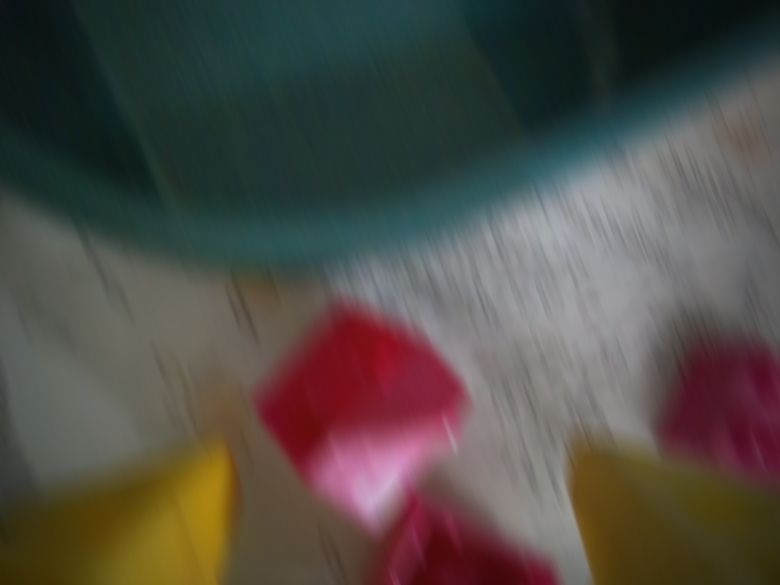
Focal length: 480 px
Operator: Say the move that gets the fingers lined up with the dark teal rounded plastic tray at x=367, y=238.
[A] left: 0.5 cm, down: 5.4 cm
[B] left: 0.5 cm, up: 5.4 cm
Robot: B
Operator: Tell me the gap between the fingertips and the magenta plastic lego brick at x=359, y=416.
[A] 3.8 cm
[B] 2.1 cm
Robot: B
